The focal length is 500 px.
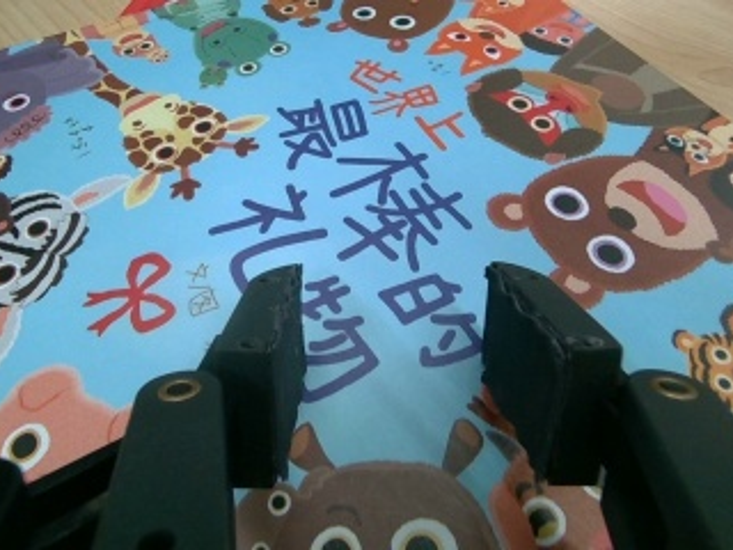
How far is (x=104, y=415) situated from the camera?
0.105 m

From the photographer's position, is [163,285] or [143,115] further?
[143,115]

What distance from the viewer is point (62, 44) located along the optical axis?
0.604ft

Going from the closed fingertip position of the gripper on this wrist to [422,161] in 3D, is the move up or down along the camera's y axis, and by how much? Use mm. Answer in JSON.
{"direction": "up", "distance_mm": 39}

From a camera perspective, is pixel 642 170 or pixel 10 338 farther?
pixel 642 170

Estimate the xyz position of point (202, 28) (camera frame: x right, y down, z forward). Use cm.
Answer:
(-6.3, -9.4, 18.7)

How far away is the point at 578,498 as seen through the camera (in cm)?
9.4

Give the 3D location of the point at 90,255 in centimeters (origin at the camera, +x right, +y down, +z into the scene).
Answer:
(-7.3, -0.5, 12.9)

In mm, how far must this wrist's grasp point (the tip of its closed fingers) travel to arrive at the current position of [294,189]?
49

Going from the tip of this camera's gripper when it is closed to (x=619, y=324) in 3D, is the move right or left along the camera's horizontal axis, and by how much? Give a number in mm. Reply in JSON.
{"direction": "right", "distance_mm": 52}

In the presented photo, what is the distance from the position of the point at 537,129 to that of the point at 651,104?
0.039 meters

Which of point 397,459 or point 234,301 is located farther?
point 234,301

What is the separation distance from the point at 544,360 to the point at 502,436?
0.036 meters

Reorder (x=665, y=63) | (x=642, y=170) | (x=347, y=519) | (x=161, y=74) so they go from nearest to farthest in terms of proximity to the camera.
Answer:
(x=347, y=519), (x=642, y=170), (x=161, y=74), (x=665, y=63)

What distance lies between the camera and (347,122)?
15.5cm

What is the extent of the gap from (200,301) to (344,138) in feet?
0.217

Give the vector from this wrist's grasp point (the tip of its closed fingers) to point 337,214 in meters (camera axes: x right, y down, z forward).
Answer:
(-0.014, -0.023, 0.022)

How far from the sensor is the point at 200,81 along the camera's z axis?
169mm

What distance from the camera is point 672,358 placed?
0.110 metres

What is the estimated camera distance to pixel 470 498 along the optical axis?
0.095 meters

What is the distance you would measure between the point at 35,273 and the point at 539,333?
12.3cm

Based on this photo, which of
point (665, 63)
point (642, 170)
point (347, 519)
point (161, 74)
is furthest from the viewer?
point (665, 63)

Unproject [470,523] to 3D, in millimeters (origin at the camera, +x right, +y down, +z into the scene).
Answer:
(19, 46, 92)

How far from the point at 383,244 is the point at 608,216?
6.0 centimetres

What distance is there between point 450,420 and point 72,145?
0.458 ft

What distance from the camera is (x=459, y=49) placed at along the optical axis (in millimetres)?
175

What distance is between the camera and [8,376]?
0.362 feet
